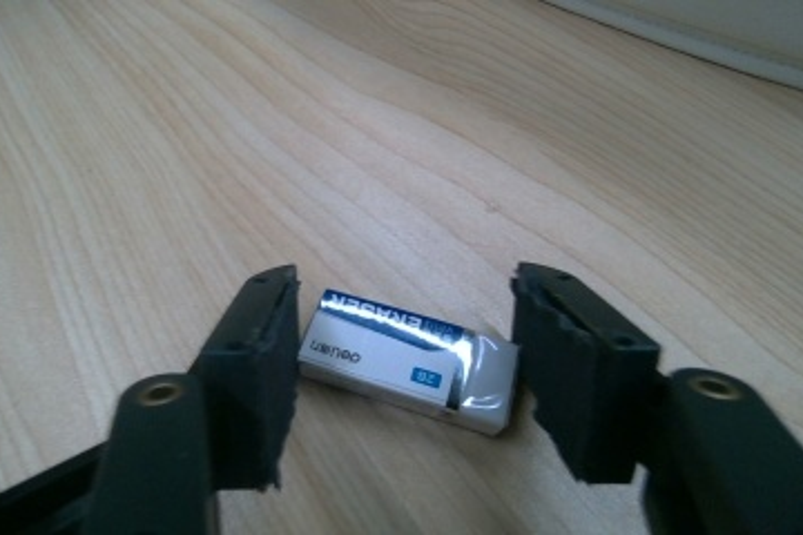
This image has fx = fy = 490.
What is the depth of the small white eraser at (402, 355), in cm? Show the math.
Real size ≈ 3.8 cm
Edge pixels: (307, 325), (514, 391)
Size in pixels = √((514 − 307)² + (391 − 325)²) = 217 px
Distance = focal length × real size ÷ size in pixels = 490 × 3.8 ÷ 217 = 8.6 cm
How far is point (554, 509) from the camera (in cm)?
9.2
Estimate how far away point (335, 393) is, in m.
0.099
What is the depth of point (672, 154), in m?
0.139
